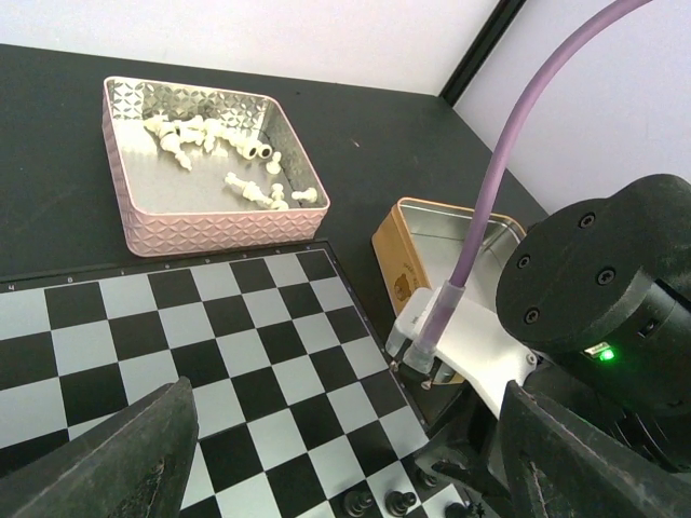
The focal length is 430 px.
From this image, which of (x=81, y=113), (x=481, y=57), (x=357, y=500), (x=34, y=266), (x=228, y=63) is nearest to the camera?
(x=357, y=500)

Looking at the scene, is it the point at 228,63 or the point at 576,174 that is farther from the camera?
the point at 576,174

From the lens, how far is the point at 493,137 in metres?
0.812

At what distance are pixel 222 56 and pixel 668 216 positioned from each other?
23.07 inches

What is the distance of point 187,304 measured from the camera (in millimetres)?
308

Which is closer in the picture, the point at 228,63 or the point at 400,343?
the point at 400,343

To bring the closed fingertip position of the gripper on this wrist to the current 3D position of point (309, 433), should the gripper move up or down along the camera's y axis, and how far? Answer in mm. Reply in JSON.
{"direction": "down", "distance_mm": 84}

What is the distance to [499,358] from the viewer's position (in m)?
0.196

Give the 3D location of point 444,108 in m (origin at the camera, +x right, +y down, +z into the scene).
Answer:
(0.184, -0.291, 0.800)

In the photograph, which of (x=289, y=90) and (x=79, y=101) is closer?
(x=79, y=101)

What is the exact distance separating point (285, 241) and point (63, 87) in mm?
276

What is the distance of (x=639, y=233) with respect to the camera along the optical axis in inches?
4.84

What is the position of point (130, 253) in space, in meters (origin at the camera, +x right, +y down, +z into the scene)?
(-0.172, -0.007, 0.333)

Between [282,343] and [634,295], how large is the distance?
0.248 meters

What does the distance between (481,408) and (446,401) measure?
0.154m

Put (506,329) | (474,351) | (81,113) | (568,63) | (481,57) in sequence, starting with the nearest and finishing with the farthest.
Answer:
(506,329) < (474,351) < (81,113) < (568,63) < (481,57)

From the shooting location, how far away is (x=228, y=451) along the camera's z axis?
0.260 metres

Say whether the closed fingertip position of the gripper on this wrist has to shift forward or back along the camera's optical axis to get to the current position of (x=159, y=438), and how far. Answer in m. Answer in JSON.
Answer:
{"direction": "back", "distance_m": 0.018}

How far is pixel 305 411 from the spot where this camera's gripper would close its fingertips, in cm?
21.5

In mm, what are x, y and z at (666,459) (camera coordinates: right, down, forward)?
(119, 74, 157)

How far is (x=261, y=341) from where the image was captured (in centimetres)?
31.6

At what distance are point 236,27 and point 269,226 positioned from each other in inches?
13.26

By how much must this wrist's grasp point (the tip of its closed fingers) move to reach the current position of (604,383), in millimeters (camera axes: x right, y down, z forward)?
(83, 6, 40)

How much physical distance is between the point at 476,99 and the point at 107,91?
676 mm

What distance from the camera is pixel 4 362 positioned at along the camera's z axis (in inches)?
9.41

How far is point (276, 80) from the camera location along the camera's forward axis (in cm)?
60.6

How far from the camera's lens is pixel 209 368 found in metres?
0.287
